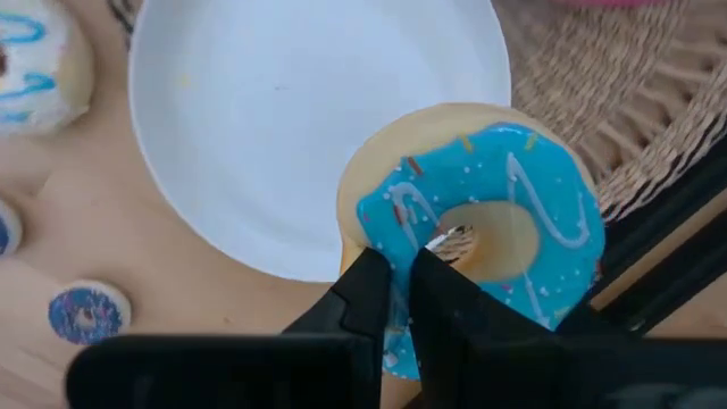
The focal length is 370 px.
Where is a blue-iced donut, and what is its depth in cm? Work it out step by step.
Position in the image: (89, 310)
Opposite edges: (53, 329), (122, 295)
Span in pixels = √((122 - 53)² + (329 - 295)²) = 77 px
Real span ≈ 4.9 cm
Distance from the camera = focal length · real span / span in pixels = 370 · 4.9 / 77 = 23.5 cm
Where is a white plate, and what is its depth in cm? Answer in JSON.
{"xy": [274, 78], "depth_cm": 20.2}
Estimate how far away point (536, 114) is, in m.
0.22
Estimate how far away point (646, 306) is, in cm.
25.4
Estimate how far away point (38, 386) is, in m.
0.28
